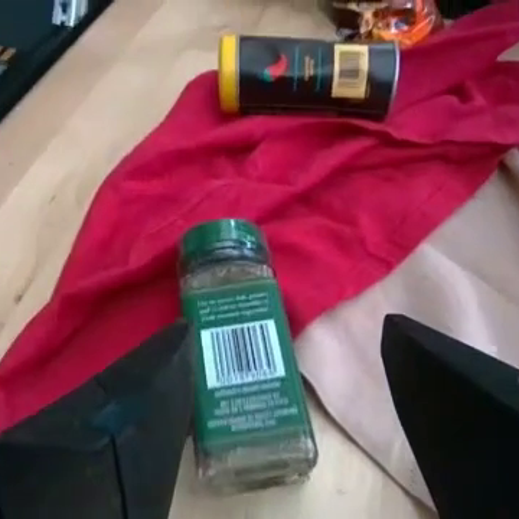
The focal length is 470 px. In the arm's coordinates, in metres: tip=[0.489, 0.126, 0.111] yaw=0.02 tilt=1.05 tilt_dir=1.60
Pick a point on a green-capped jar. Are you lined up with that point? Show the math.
Green-capped jar: at (242, 358)
Spot straight below the gripper: (278, 432)
Error right in the image ≈ -0.011 m
Error up in the image ≈ 0.025 m
Image right, in the arm's axes = (cos(yaw), sin(yaw)) = (cos(0.02), sin(0.02)) = (1.000, 0.020)
Image up, in the arm's axes = (-sin(yaw), cos(yaw)) = (-0.020, 1.000)
Move = error right · image right + error up · image up = -0.011 · (1.000, 0.020) + 0.025 · (-0.020, 1.000) = (-0.011, 0.025) m
Target = tip + move = (0.489, 0.126) + (-0.011, 0.025) = (0.478, 0.151) m
Length of the move = √((-0.011)² + 0.025²) = 0.027 m
Lined up (within 0.02 m)? 0.027 ≥ 0.02, so no
